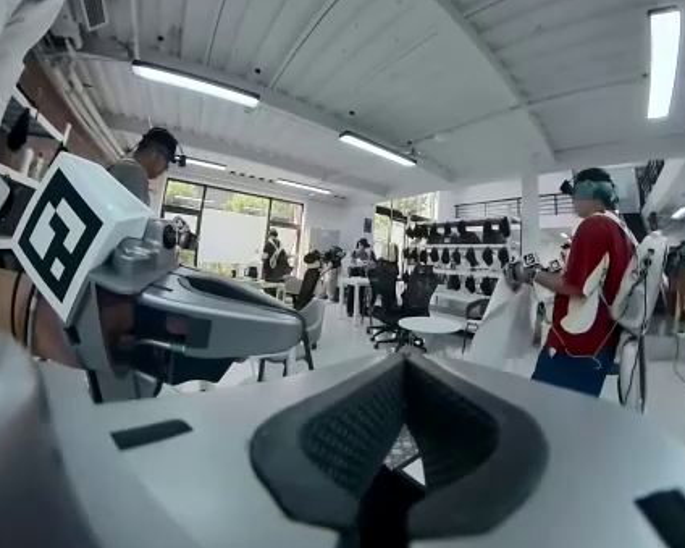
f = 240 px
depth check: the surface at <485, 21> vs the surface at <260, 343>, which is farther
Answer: Farther: the surface at <485, 21>
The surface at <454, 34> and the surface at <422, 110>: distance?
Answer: roughly 1278 mm
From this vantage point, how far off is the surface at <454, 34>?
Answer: Approximately 1000 mm.
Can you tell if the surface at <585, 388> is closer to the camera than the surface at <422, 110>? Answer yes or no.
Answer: Yes.
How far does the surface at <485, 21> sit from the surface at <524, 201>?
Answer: That's roughly 2651 mm.
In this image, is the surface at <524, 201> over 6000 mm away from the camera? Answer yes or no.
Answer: No.
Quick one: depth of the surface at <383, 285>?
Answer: I'd estimate 3284 mm.
